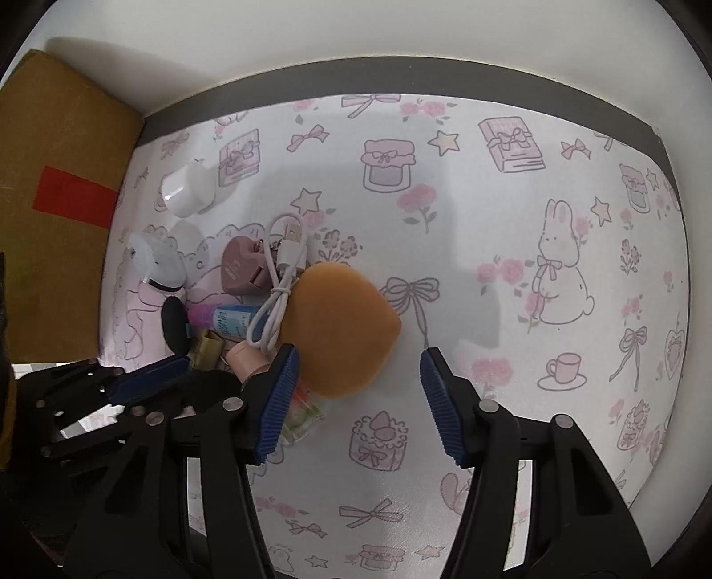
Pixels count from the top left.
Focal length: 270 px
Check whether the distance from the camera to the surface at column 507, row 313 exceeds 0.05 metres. Yes.
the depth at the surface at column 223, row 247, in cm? I'd estimate 16.9 centimetres.
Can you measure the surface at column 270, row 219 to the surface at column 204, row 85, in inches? ~7.6 inches
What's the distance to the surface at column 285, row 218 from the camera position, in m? Roughly 0.160 metres.
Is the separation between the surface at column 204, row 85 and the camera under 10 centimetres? No.
